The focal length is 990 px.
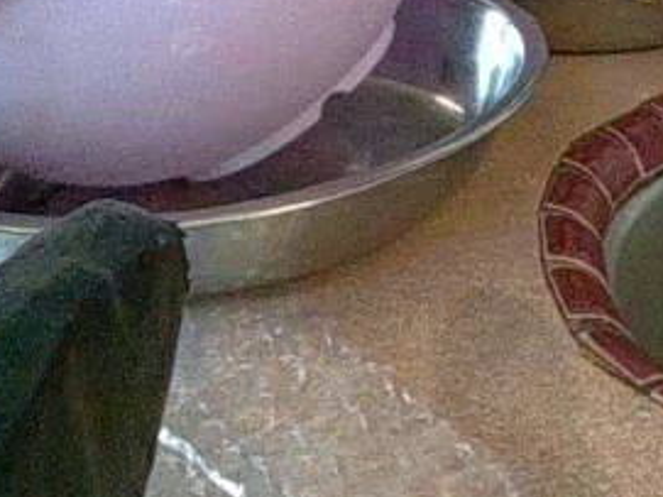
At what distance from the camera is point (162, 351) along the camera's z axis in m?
0.094

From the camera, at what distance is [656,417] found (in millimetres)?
169

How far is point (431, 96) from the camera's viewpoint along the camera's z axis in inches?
10.72

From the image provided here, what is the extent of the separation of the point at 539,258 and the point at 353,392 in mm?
56

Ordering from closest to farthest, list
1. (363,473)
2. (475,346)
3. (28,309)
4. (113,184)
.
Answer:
(28,309) → (363,473) → (475,346) → (113,184)

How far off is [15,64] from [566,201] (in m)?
0.126

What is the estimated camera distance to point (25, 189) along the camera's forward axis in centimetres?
24.7

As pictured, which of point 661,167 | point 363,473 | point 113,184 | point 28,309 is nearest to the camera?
point 28,309

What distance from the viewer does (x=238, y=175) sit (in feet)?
0.798

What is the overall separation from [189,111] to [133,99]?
12 mm

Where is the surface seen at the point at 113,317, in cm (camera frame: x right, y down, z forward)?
(-1.7, 0.5, 8.1)

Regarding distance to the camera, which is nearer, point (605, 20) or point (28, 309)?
point (28, 309)

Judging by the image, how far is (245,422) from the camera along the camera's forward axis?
0.183 metres

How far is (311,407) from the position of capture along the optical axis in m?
0.183

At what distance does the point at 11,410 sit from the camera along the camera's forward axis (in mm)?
67

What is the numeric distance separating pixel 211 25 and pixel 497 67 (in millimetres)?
92

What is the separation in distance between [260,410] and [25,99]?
7.4 centimetres

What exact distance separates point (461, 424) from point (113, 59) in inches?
3.61

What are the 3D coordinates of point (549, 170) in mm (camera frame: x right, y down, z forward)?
(55, -20, 243)

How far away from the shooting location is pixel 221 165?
8.96 inches

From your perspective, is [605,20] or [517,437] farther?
[605,20]

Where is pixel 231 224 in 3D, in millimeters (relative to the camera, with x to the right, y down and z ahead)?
(-18, -5, 188)

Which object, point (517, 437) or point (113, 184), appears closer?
point (517, 437)
